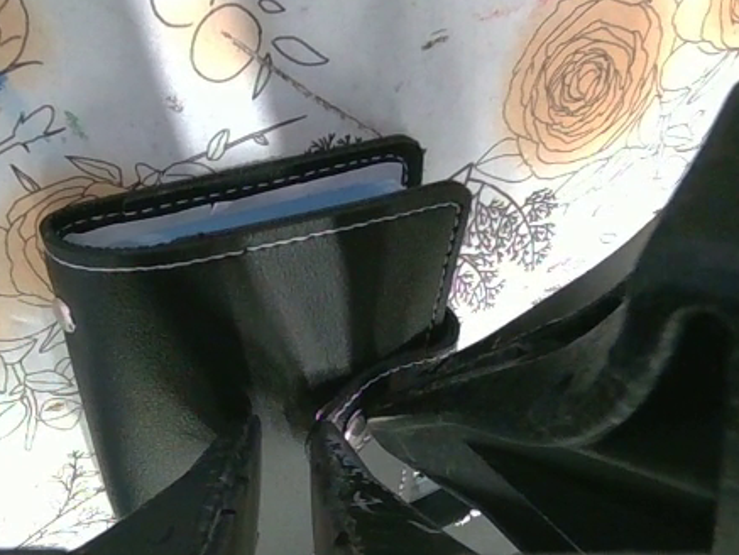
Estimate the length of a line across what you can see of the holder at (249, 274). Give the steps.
Real span ~ 7.2 cm
Opposite edges: (84, 410), (439, 332)
Span in the image = sqrt((439 - 84)**2 + (410 - 332)**2) = 363 px
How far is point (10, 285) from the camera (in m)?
0.131
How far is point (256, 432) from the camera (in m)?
0.136
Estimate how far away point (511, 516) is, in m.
0.137
